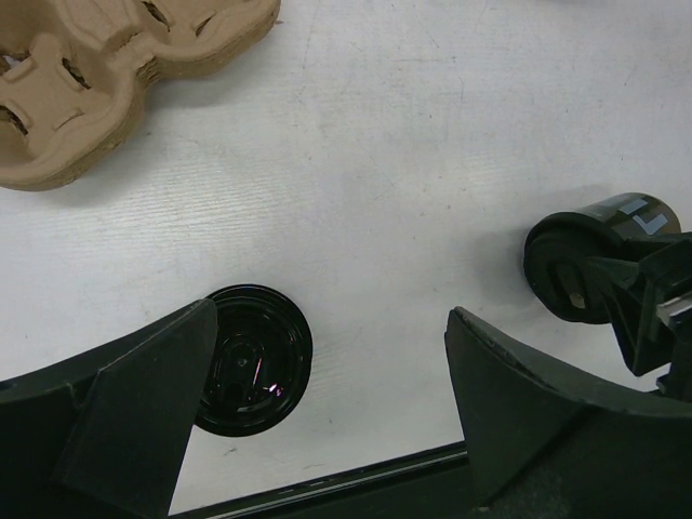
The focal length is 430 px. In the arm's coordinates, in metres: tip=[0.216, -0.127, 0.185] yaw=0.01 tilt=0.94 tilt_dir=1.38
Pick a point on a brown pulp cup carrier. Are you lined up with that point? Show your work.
Brown pulp cup carrier: pixel (80, 60)
Spot straight below the gripper: (283, 294)
Gap right in the picture ≈ -0.122 m
Gap up in the picture ≈ 0.137 m
Picture right, in the arm's axes = (cos(yaw), sin(yaw)) = (cos(0.01), sin(0.01)) = (1.000, 0.010)
Picture up, in the arm's axes = (-sin(yaw), cos(yaw)) = (-0.010, 1.000)
Move = gap right · picture right + gap up · picture up = -0.122 · (1.000, 0.010) + 0.137 · (-0.010, 1.000) = (-0.123, 0.136) m
New position = tip + move = (0.216, -0.127) + (-0.123, 0.136) = (0.093, 0.009) m
Length of the move = √((-0.123)² + 0.136²) = 0.183 m
Lined up (within 0.02 m)? 0.183 ≥ 0.02, so no
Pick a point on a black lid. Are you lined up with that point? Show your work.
Black lid: pixel (257, 377)
Spot straight below the gripper: (283, 294)
Gap right in the picture ≈ -0.017 m
Gap up in the picture ≈ -0.055 m
Picture right, in the arm's axes = (cos(yaw), sin(yaw)) = (cos(0.01), sin(0.01)) = (1.000, 0.010)
Picture up, in the arm's axes = (-sin(yaw), cos(yaw)) = (-0.010, 1.000)
Move = gap right · picture right + gap up · picture up = -0.017 · (1.000, 0.010) + (-0.055) · (-0.010, 1.000) = (-0.016, -0.055) m
New position = tip + move = (0.216, -0.127) + (-0.016, -0.055) = (0.200, -0.182) m
Length of the move = √((-0.016)² + (-0.055)²) = 0.057 m
Lined up (within 0.02 m)? 0.057 ≥ 0.02, so no
